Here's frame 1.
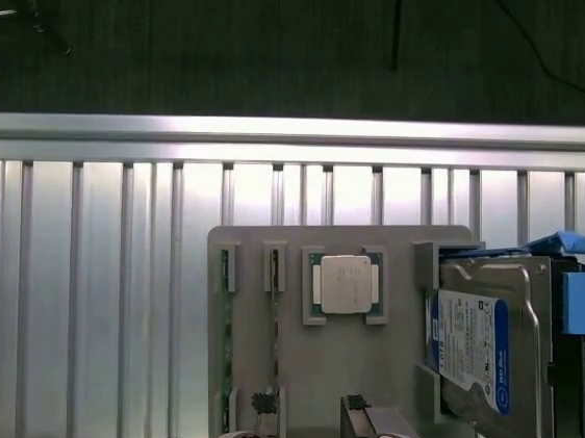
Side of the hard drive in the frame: right.
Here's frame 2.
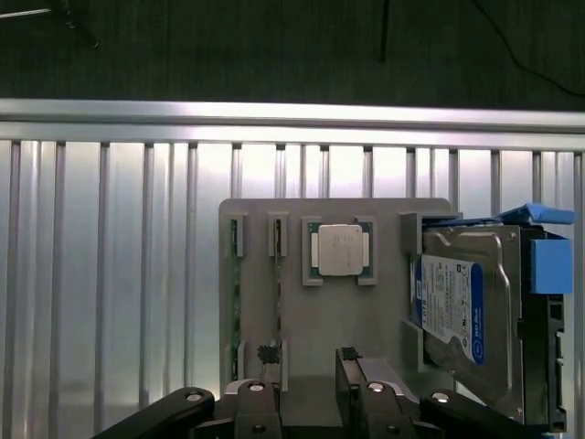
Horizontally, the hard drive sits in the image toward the right.
